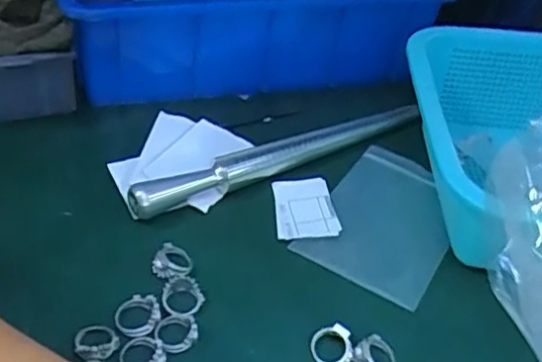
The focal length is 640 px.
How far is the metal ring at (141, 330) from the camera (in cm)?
33.7
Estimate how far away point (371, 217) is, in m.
0.413
